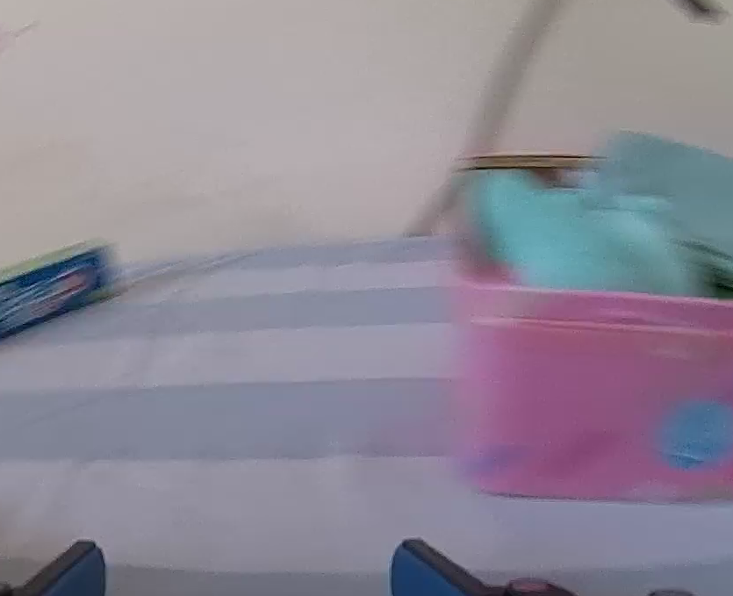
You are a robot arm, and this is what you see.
> For my depth test, please say which of point (716, 559) and point (10, 167) is the farther object.
point (10, 167)
> Checking: how far is point (319, 3) from my camera right now (inches)? Digits only.
17.3
> How far away does point (168, 122) sit from the point where this was shot (inches)? Digits only.
18.4
> Can you tell how far point (316, 233) is from the camera (inches)? Digits only.
19.7
> Depth to point (359, 110), please. I need it in inches. Digits only.
18.4
> What is the distance between the camera and point (109, 209) (inches)? Digits only.
19.3
